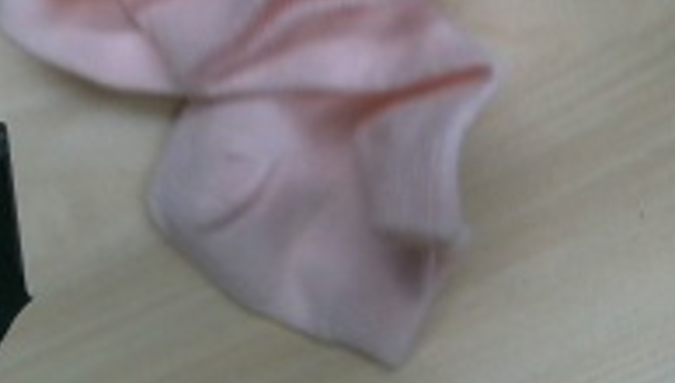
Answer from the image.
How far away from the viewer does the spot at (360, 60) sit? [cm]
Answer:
~18.1 cm
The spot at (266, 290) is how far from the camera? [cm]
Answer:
~17.2 cm
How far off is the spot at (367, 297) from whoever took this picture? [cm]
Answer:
~17.4 cm
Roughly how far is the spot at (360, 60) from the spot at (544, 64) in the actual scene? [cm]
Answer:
~4.5 cm
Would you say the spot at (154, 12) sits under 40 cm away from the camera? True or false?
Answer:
true
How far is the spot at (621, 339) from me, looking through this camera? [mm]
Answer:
~177 mm
